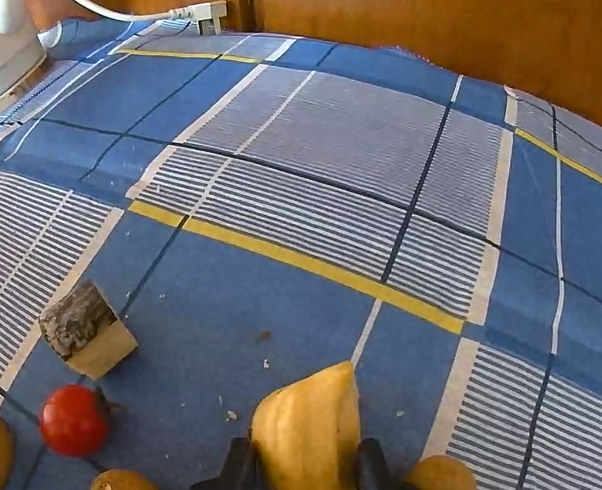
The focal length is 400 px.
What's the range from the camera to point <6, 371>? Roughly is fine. 13 cm
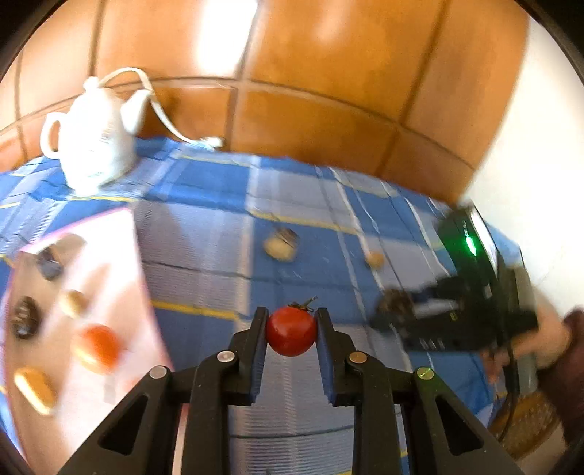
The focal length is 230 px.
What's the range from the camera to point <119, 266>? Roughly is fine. 19 cm
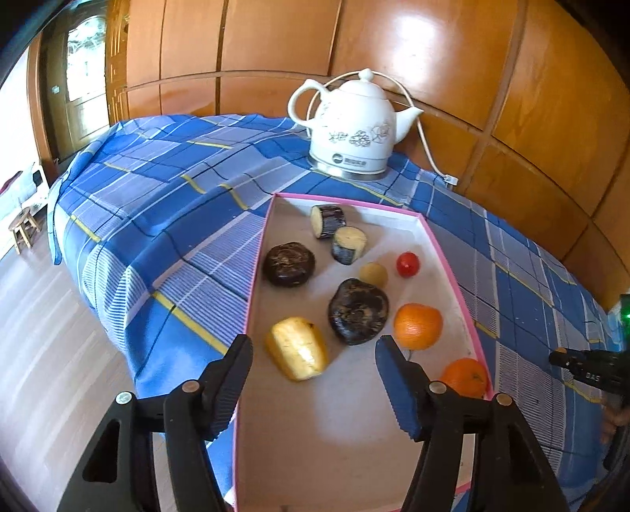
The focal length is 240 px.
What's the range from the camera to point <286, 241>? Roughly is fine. 25 cm
